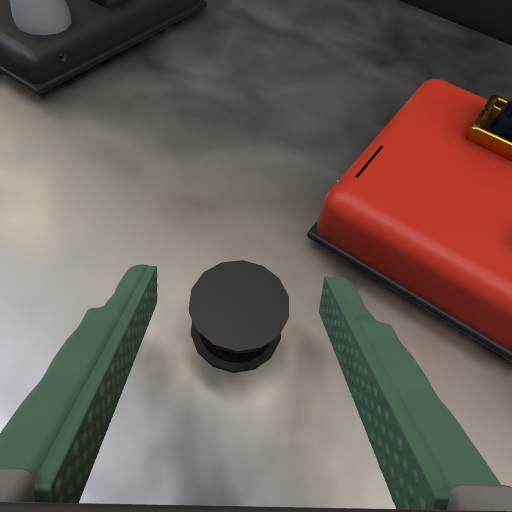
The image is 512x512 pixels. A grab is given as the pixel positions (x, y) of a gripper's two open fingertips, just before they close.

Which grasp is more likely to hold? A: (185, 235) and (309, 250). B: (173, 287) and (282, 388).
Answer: B

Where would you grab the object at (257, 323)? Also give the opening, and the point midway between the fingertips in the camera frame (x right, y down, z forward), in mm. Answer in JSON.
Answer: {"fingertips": [[165, 313], [307, 332]], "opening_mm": 65, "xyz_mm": [-9, 30, 185]}

